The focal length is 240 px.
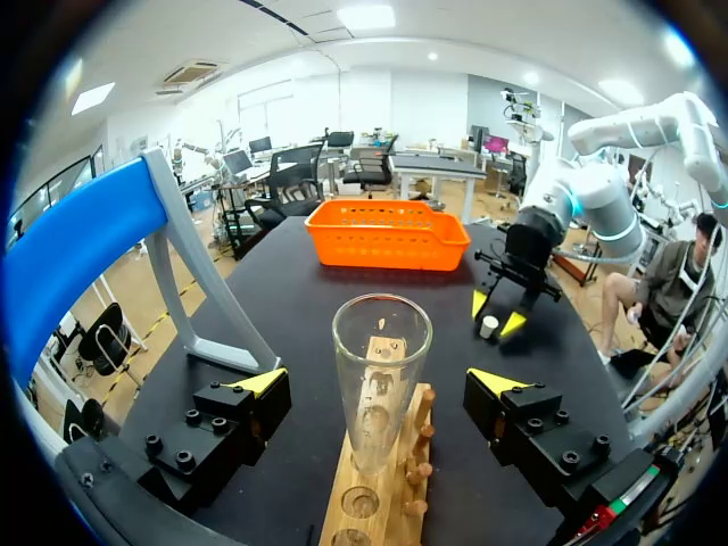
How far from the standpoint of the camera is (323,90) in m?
3.769

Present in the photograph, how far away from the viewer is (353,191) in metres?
3.382

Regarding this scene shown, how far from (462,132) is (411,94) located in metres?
1.313

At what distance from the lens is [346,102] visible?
3.912 meters

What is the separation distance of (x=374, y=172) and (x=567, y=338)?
103.48 inches

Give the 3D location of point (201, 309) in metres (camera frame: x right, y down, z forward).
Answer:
(-0.317, 0.046, 0.358)

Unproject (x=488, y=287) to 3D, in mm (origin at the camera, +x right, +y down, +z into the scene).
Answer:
(166, 4, 328)

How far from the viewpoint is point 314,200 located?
65.89 inches

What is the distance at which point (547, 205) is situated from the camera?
289mm

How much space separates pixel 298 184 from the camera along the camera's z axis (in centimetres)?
155.4

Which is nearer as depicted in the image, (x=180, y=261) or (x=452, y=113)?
(x=180, y=261)

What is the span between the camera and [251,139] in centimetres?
455.4

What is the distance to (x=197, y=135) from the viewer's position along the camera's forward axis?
10.922 ft

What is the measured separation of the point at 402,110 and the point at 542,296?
197.38 inches

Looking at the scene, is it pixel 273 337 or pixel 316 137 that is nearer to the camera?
pixel 273 337

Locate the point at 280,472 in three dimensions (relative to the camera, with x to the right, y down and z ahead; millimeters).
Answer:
(-93, 185, 171)

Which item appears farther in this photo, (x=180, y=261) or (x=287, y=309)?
(x=180, y=261)

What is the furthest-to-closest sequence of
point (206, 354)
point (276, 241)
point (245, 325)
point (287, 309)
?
point (276, 241) → point (287, 309) → point (206, 354) → point (245, 325)

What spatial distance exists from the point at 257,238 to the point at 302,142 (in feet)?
11.508

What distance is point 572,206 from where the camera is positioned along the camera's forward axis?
11.78 inches

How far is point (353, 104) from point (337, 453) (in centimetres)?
537.8

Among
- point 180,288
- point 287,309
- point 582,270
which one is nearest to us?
point 287,309

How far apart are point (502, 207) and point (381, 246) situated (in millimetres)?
3682
